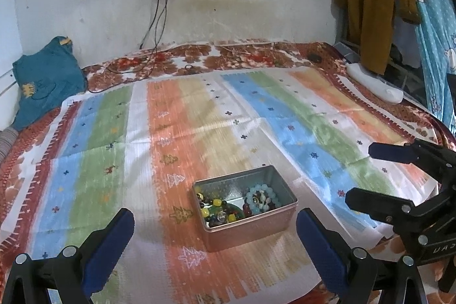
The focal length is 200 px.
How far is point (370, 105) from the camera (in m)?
0.689
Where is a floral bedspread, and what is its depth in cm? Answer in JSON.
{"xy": [198, 60], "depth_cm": 93.1}
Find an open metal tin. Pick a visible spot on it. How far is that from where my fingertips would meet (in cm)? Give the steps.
Where the fingertips would meet: at (214, 207), depth ~ 13.1 cm
Open metal tin: at (280, 183), depth ~ 31.3 cm
Ahead = object depth - fingertip depth = 31.3 - 13.1 = 18.2 cm
Right of the fingertips ~ 10.7 cm
Down from the fingertips ~ 1.1 cm
Straight-line distance = sqrt(ahead**2 + right**2 + down**2) = sqrt(18.2**2 + 10.7**2 + 1.1**2) = 21.1 cm
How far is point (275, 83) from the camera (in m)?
0.779
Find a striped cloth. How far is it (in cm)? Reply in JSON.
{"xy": [179, 135], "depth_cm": 50.5}
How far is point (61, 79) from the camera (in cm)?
69.5
